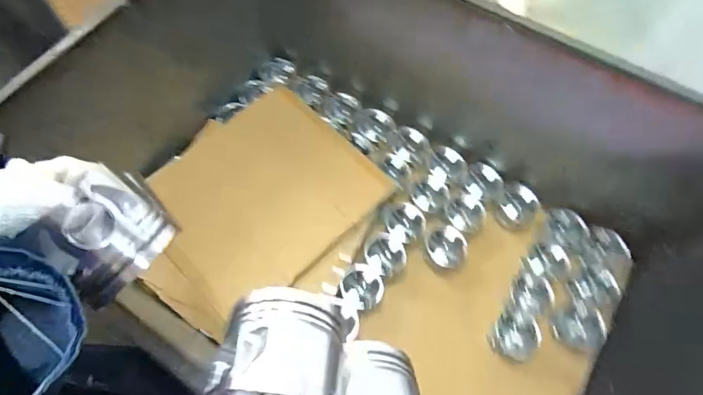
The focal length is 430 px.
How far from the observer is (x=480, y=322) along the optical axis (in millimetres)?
1005

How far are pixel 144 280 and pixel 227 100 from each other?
0.486 metres

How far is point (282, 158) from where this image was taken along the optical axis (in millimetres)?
1232

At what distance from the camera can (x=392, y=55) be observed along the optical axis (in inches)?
42.52

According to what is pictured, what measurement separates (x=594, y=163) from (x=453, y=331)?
0.489 metres

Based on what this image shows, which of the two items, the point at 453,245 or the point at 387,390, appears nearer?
the point at 387,390

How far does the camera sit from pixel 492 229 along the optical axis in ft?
3.555

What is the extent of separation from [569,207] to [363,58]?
2.047 feet

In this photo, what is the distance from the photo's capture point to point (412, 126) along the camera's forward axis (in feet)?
3.730

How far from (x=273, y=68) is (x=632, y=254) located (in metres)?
1.011

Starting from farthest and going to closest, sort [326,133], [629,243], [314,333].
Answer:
[326,133] → [629,243] → [314,333]

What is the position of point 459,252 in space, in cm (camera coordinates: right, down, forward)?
(24.6, 12.6, 98.8)

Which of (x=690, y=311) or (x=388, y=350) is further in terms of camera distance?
(x=690, y=311)

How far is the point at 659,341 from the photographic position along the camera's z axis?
85.4cm

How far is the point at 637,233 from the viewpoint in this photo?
3.132 feet

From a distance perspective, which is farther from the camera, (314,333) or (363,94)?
(363,94)

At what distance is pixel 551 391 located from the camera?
912 mm

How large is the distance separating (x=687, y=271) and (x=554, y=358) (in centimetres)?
31.7

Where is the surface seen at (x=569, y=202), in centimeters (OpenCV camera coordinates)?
(51.0, 1.1, 101.4)

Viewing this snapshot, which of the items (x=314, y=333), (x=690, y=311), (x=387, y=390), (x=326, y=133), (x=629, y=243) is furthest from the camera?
(x=326, y=133)

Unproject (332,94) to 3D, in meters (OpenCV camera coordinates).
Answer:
(-0.053, -0.283, 1.191)

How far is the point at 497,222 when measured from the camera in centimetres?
108.3

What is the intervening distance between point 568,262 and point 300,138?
2.414 ft
